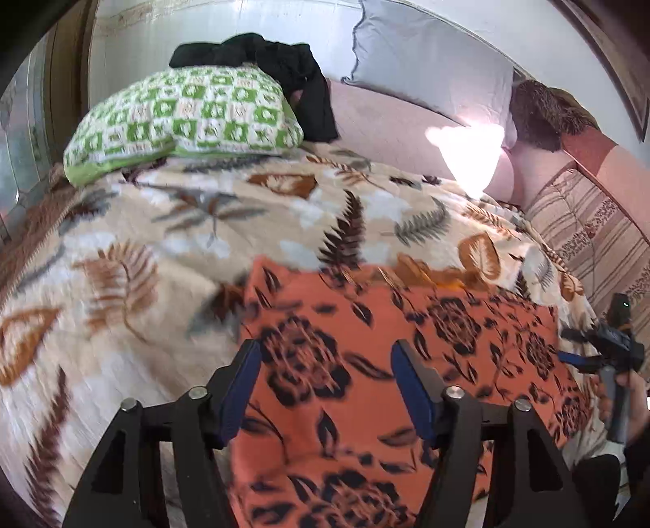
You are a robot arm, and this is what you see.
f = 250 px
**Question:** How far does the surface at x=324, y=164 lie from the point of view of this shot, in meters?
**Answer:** Estimated at 0.504 m.

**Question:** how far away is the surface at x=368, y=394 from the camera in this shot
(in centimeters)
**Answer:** About 17.9 cm.

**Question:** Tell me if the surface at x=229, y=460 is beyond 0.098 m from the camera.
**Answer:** Yes

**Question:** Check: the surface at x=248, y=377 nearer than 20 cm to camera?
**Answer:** Yes

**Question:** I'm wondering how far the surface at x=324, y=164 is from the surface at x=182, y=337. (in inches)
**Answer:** About 17.8 in.

